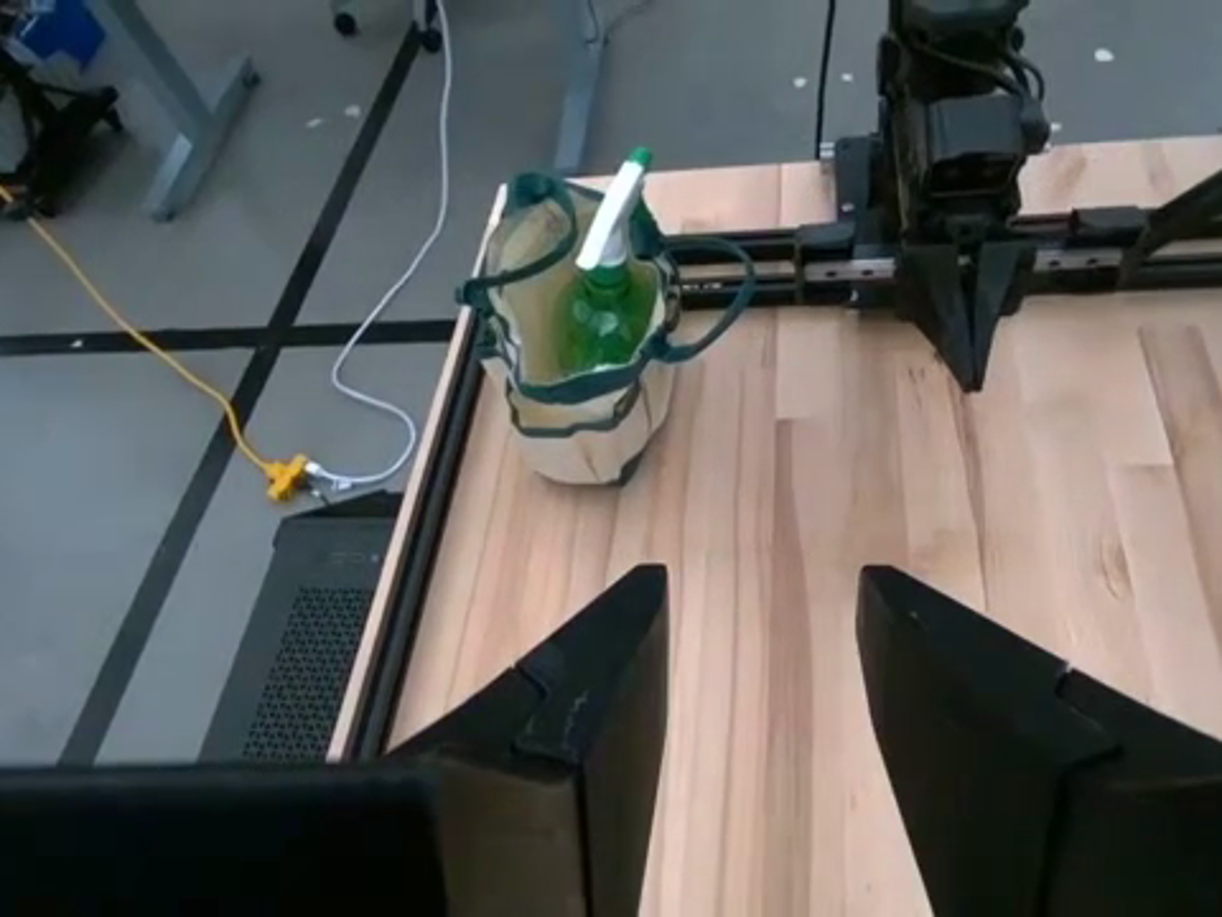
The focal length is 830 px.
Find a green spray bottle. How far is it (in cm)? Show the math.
Location: (604, 304)
Edges: (582, 251), (656, 284)
Size in the image = √((656 − 582)² + (284 − 251)²) = 81 px
Real size ≈ 5.6 cm
Depth = focal length × real size ÷ size in the image = 830 × 5.6 ÷ 81 = 57.4 cm
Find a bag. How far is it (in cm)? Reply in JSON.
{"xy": [589, 416], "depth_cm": 52.5}
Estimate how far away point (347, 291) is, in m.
2.076
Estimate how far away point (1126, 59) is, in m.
2.126
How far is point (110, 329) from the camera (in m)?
2.115
